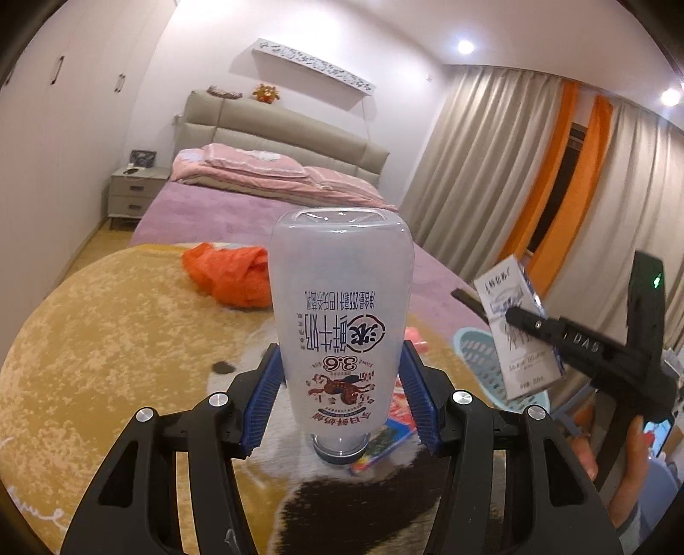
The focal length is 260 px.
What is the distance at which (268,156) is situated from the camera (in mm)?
1577

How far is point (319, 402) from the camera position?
0.371 ft

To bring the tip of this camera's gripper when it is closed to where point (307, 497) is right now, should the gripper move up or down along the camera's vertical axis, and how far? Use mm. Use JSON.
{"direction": "down", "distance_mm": 119}

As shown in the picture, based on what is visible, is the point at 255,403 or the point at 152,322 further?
the point at 152,322

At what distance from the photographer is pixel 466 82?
2.04 metres

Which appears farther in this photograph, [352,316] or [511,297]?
[511,297]

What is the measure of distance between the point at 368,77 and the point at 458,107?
3.352ft

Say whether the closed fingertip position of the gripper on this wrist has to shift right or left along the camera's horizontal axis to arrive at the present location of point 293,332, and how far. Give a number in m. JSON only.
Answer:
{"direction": "left", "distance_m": 0.019}

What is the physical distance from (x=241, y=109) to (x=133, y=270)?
6.550 feet

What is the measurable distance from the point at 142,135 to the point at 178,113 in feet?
1.22

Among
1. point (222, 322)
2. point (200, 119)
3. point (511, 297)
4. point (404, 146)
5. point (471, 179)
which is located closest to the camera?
point (511, 297)

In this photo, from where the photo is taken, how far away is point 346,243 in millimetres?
88

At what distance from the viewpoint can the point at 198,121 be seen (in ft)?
4.97

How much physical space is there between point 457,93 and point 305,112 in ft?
5.67

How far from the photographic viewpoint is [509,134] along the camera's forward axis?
1.74 m

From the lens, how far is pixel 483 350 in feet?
1.84

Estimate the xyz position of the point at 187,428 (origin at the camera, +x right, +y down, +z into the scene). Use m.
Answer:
(-0.050, 0.047, 0.064)

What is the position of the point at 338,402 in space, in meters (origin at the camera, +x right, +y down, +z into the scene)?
(-0.002, 0.055, 0.113)

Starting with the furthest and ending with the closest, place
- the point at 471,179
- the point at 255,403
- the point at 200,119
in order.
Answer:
the point at 471,179 > the point at 200,119 > the point at 255,403

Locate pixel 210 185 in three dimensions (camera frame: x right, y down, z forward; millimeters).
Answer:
(-758, -566, 1306)

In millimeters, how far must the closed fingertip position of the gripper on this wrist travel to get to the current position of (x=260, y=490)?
125

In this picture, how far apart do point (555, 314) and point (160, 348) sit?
2.11 meters

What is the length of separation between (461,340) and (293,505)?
0.49 meters

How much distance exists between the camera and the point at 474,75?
1.93 metres

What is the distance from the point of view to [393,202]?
115.08 inches

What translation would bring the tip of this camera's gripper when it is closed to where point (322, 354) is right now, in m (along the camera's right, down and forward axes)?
(-0.008, -0.006, -0.028)

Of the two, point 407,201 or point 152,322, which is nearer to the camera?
point 152,322
